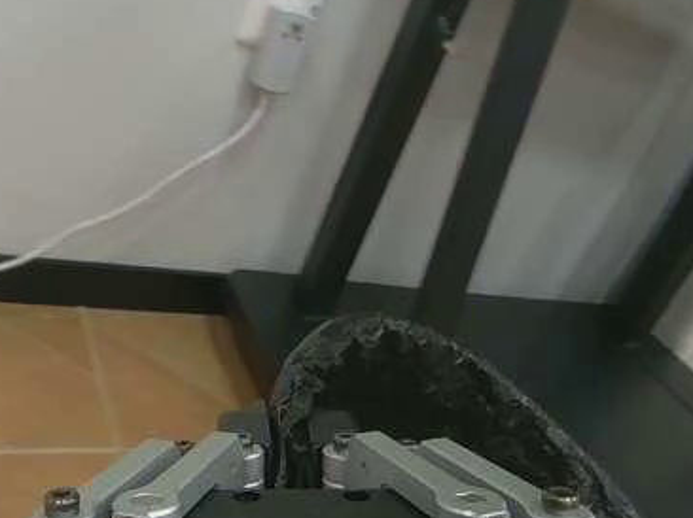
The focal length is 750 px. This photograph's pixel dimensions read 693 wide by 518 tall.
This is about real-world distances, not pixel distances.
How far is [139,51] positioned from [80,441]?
38.9 centimetres

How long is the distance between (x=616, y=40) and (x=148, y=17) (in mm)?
604

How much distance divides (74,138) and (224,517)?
2.204 ft

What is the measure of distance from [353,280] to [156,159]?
31.1 centimetres

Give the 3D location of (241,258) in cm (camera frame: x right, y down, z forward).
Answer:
(-13.3, -0.1, 92.8)

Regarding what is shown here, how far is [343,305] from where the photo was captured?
0.911m

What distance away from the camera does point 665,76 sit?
107.1 centimetres

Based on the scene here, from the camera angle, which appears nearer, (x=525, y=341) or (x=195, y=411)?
(x=195, y=411)

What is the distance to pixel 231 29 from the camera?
30.01 inches

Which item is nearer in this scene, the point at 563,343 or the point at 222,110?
the point at 222,110

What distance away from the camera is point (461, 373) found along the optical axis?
0.297 metres

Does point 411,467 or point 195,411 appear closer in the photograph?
point 411,467

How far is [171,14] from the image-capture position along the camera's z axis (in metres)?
0.726

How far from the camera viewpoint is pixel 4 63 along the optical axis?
681mm

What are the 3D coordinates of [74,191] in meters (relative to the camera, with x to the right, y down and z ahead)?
(-0.296, -0.073, 0.784)

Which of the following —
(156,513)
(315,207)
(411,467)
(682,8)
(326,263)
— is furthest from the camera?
(682,8)

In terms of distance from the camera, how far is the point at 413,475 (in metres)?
0.168

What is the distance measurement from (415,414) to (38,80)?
1.874ft

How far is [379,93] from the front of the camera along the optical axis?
0.762 m

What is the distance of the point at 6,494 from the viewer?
1.976 ft

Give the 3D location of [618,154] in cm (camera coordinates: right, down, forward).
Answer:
(38.1, -15.0, 111.7)

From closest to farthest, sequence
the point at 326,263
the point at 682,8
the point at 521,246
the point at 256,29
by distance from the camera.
1. the point at 256,29
2. the point at 326,263
3. the point at 682,8
4. the point at 521,246

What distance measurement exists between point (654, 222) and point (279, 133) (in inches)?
26.60
